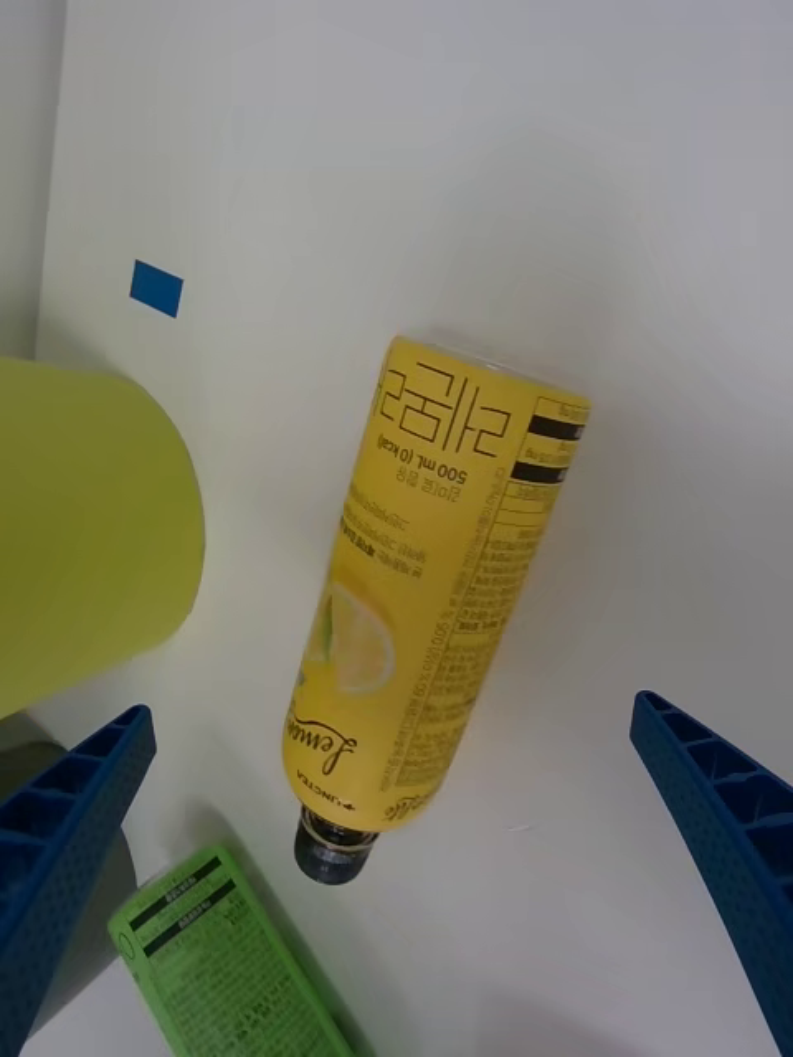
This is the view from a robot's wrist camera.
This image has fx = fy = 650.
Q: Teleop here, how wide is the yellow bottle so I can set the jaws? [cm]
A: 5.9 centimeters
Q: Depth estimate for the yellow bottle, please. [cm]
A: 18.9 centimeters
